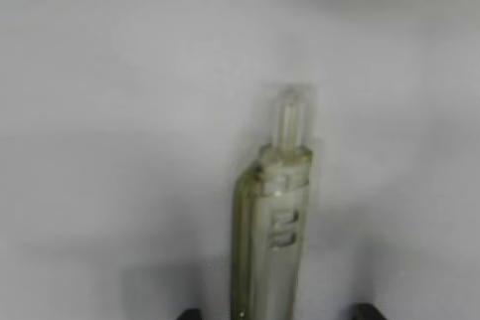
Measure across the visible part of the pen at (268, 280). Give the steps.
True span ≈ 1.5 cm
Opposite edges: (231, 276), (296, 284)
Apparent span = √((296 − 231)² + (284 − 276)²) = 65 px
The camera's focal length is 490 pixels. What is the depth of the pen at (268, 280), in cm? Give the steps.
Depth = focal length × true span / apparent span = 490 × 1.5 / 65 = 11.3 cm
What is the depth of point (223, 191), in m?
0.105
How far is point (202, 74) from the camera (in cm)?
9.5
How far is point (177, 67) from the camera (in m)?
0.095
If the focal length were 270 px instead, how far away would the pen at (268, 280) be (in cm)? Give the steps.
Depth = focal length × true span / apparent span = 270 × 1.5 / 65 = 6.2 cm
